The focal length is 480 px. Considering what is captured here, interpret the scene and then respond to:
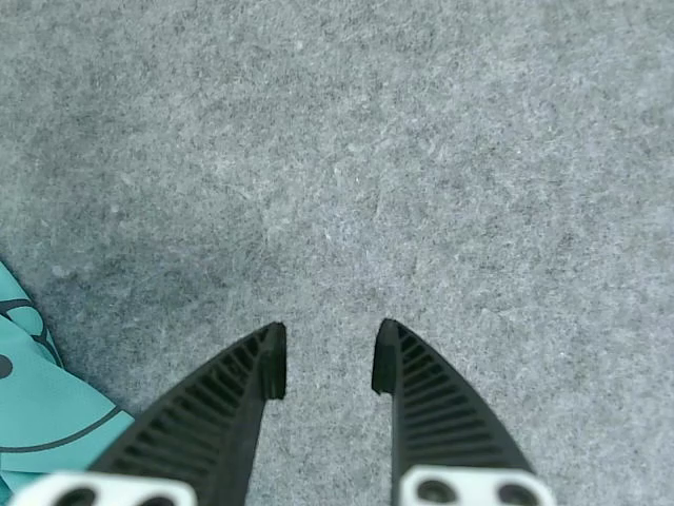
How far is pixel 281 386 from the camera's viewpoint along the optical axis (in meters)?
0.121

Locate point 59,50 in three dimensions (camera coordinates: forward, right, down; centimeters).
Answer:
(23.2, -13.1, -9.5)

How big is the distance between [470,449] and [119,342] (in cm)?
18.7

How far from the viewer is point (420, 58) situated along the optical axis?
0.206 meters

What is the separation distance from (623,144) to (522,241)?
0.055 m

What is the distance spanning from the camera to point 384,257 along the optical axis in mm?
206

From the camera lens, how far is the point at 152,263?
0.224 meters

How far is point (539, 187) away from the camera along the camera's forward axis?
0.197 metres

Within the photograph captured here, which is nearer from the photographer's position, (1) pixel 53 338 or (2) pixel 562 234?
(2) pixel 562 234

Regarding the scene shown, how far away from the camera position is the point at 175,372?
0.221m

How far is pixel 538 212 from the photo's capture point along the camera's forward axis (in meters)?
0.197

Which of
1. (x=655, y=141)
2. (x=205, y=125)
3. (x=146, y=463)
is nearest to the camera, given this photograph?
(x=146, y=463)

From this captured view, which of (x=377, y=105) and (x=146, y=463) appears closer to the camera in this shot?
(x=146, y=463)

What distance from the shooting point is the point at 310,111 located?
8.38 inches

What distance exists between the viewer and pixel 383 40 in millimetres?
208

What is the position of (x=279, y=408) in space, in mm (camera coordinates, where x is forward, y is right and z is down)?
(213, -23, 72)

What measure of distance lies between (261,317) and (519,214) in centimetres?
11.9

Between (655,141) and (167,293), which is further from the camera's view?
(167,293)

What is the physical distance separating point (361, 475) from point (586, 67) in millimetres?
194

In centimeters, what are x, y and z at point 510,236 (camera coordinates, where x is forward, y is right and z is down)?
(19.8, 7.4, -0.4)

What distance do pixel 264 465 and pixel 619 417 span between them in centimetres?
14.9

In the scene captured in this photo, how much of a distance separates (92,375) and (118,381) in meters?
0.014

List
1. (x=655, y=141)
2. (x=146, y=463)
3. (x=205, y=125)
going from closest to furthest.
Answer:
(x=146, y=463), (x=655, y=141), (x=205, y=125)
